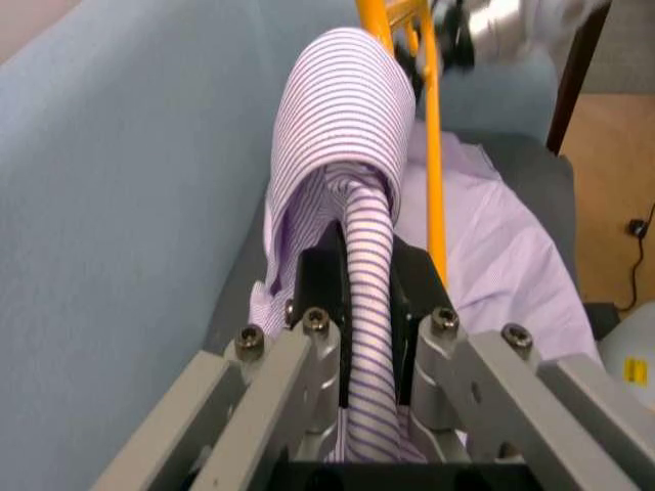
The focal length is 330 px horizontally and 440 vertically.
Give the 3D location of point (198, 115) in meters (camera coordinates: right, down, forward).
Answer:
(-0.220, -0.171, 0.575)

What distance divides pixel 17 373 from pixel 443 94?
2.421 feet

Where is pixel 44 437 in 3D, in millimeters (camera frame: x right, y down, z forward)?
(-328, 167, 387)

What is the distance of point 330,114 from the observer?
0.13 m

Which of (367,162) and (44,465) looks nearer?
(367,162)

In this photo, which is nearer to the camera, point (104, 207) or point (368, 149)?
point (368, 149)

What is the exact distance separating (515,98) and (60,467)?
33.40 inches

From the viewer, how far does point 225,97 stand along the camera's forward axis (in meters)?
0.63

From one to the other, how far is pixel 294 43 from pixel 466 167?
1.296ft

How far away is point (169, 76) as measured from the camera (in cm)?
51.6

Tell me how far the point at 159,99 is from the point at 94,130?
0.357 feet

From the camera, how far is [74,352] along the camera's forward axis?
1.351ft

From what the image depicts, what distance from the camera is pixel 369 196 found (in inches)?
4.96

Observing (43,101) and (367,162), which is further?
(43,101)

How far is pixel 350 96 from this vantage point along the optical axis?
130mm

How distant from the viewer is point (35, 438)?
378mm

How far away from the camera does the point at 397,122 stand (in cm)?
13.7

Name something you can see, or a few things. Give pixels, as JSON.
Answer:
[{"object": "hanger", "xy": [431, 153]}]
